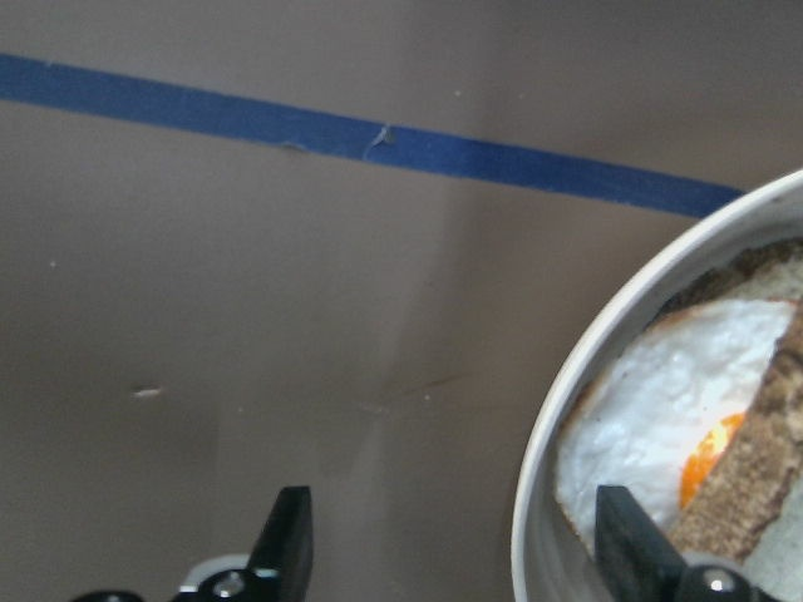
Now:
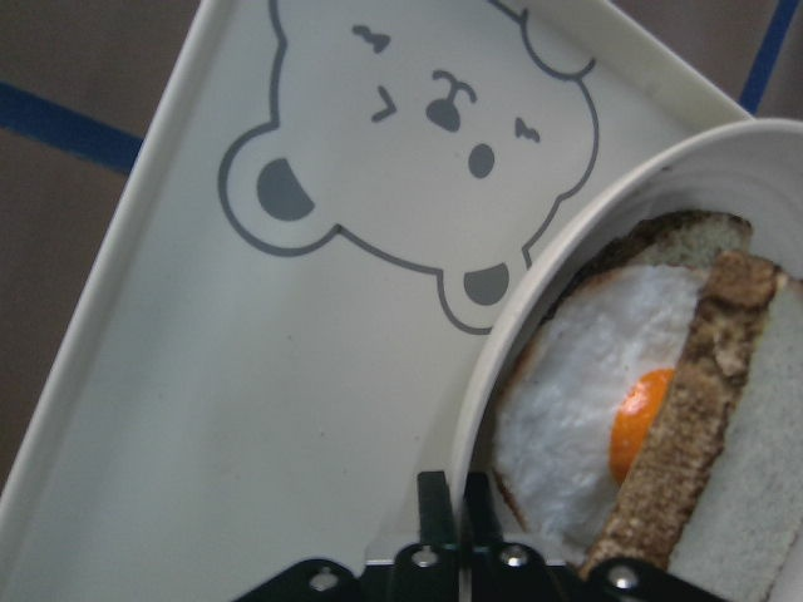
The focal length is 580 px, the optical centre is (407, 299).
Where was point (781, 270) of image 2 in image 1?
out of view
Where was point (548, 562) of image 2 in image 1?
on the gripper
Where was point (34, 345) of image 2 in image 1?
out of view
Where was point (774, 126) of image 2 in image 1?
out of view
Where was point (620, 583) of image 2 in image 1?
on the gripper
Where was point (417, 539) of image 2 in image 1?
on the gripper
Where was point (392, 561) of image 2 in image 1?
on the gripper
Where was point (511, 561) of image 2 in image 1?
on the gripper
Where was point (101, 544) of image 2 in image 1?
out of view
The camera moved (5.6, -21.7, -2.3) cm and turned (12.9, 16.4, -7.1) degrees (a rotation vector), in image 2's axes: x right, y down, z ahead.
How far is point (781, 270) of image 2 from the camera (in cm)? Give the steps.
Same point in image 1: out of view, so can't triangulate
Depth by eye: about 17.0 cm
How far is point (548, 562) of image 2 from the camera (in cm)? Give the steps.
Same point in image 1: it moves with the camera, so can't triangulate
Depth by eye: about 11.7 cm
